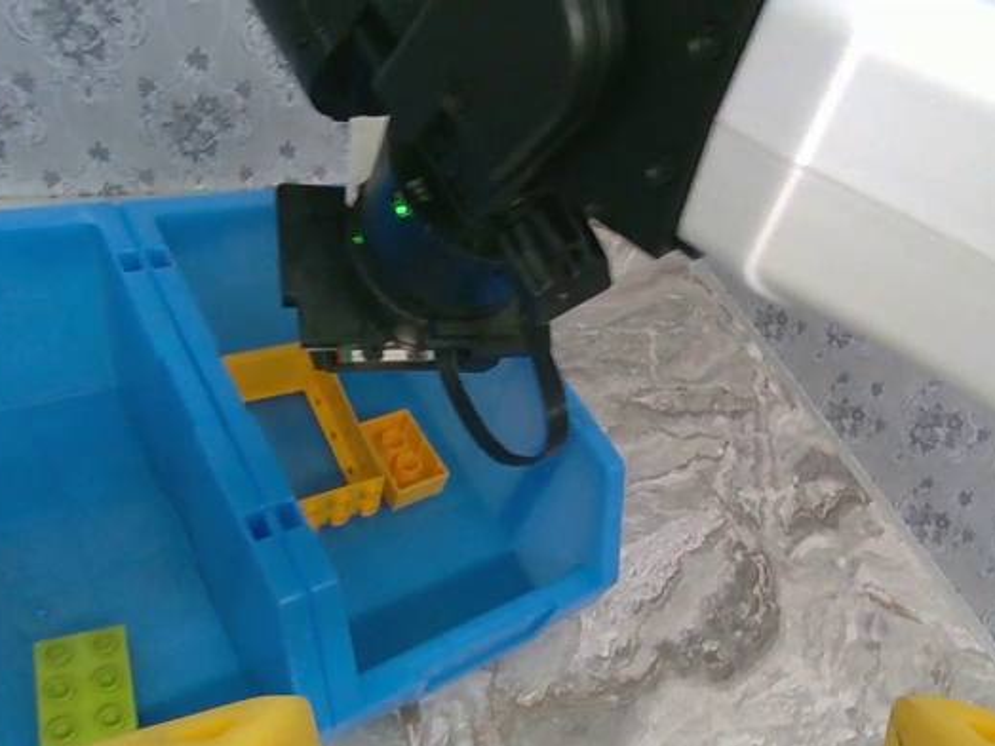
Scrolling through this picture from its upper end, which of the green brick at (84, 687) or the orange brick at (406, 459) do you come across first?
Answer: the orange brick
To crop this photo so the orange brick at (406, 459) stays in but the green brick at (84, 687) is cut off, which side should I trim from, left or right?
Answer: left
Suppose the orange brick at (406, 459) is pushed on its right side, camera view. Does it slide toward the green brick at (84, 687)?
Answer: yes
